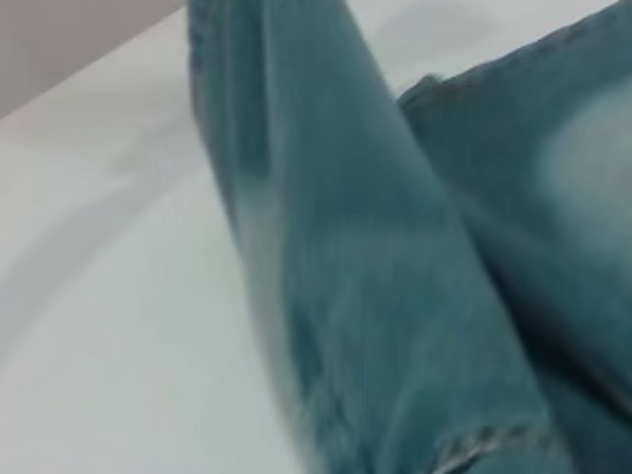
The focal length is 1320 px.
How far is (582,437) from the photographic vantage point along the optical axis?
0.383 m

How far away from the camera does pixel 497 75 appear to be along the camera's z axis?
2.018 ft

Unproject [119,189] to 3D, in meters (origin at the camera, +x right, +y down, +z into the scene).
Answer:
(-0.105, -0.025, 0.733)

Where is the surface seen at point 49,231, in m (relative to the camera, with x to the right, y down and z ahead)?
(-0.140, -0.002, 0.726)

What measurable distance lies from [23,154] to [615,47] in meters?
0.419

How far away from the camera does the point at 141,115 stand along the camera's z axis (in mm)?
829

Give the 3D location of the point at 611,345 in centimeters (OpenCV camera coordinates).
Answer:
(9.1, 3.3, 40.3)

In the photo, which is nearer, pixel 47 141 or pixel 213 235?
pixel 213 235

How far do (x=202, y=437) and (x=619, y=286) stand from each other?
0.156m

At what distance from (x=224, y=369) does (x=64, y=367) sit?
9.5 cm

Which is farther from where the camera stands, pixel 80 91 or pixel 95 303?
pixel 80 91

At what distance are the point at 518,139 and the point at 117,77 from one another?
429 millimetres

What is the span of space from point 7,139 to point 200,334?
410 millimetres

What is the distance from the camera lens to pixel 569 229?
47.8 centimetres

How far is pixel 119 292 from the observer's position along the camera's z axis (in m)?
0.617

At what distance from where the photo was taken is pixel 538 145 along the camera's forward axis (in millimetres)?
543

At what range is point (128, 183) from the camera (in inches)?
28.99

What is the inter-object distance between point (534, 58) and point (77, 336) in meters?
0.241

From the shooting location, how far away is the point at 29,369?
1.928ft

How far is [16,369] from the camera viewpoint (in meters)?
0.594
